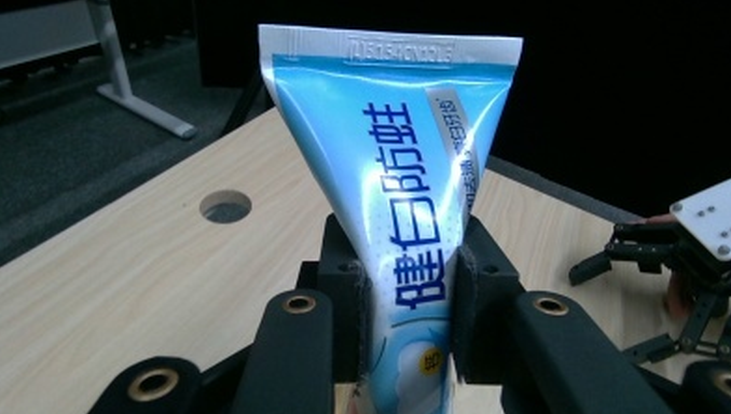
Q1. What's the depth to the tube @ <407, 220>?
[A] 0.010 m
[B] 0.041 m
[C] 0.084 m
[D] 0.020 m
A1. C

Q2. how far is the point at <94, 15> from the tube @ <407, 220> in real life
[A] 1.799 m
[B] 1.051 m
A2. A

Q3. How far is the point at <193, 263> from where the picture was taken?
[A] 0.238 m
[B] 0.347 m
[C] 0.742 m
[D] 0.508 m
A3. B

